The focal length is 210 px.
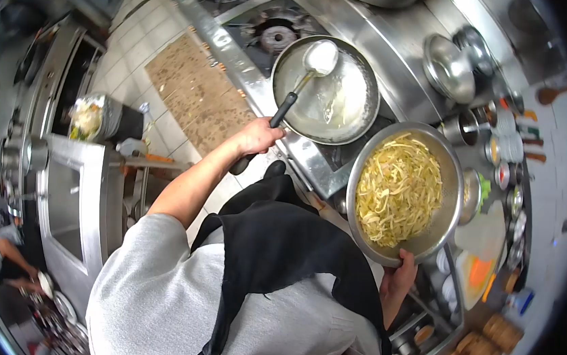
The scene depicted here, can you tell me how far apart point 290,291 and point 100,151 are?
27.60 inches

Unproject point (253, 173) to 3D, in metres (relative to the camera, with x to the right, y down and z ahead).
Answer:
(-0.198, -0.026, 1.359)

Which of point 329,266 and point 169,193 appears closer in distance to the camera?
point 329,266

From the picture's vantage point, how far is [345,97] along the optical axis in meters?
0.542

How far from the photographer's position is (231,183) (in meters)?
1.377

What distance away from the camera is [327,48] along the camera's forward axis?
0.429 metres

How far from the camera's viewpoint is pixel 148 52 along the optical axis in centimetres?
126.1

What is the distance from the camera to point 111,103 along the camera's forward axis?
0.910 metres

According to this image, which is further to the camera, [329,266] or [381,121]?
[381,121]

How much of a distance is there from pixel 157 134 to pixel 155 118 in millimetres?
125

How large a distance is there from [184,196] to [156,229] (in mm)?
103

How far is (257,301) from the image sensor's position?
17.1cm

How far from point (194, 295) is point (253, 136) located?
31.5cm

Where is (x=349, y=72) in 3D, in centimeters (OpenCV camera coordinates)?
(18.9, -29.1, 51.2)

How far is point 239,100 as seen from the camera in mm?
1367

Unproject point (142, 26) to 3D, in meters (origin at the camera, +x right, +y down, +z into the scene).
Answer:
(-1.291, -1.402, 1.222)

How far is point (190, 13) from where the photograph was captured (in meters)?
0.632

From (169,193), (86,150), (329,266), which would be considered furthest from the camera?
(86,150)

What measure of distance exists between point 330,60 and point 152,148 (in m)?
1.415

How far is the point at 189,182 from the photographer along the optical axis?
0.342 meters

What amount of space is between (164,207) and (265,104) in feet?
1.436

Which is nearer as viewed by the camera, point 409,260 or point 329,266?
point 329,266

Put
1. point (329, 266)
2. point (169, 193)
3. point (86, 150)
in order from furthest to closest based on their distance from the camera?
point (86, 150)
point (169, 193)
point (329, 266)
